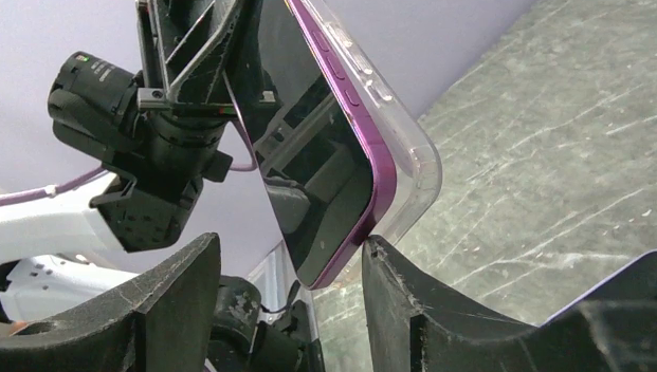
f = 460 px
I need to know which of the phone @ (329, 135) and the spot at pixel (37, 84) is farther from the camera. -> spot at pixel (37, 84)
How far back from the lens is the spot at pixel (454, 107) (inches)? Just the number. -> 25.9
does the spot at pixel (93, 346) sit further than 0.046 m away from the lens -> Yep.
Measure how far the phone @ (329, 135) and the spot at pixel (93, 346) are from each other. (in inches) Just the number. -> 4.1
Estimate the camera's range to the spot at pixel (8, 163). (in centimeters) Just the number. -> 71.7
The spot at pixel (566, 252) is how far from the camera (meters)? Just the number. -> 0.372
